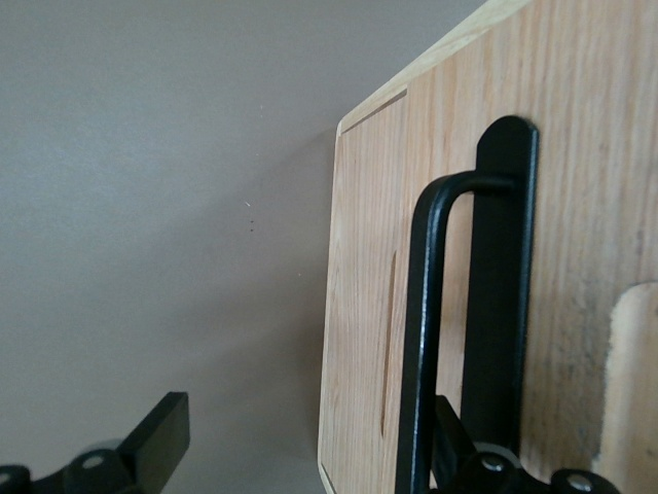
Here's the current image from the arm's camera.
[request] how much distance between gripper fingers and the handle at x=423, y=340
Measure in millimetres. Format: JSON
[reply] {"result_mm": 59}
